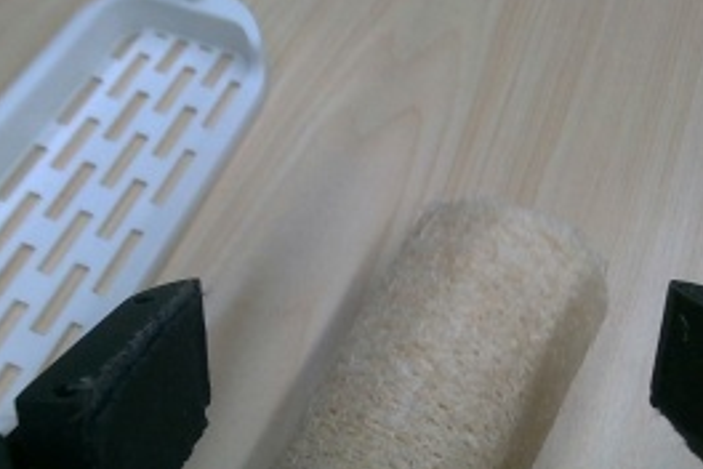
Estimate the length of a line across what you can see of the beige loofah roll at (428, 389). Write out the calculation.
Physical span: about 4.5 cm
Endpoints: (338, 344), (539, 444)
Span in the image = sqrt((539 - 338)^2 + (444 - 344)^2) = 225 px
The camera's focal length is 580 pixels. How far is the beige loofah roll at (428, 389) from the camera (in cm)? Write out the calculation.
Distance from the camera = focal length * physical span / span in the image = 580 * 4.5 / 225 = 11.6 cm
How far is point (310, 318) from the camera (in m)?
0.16
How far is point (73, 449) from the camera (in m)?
0.06
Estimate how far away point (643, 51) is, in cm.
21.6
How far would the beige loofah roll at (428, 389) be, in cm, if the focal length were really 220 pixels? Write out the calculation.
Distance from the camera = focal length * physical span / span in the image = 220 * 4.5 / 225 = 4.4 cm
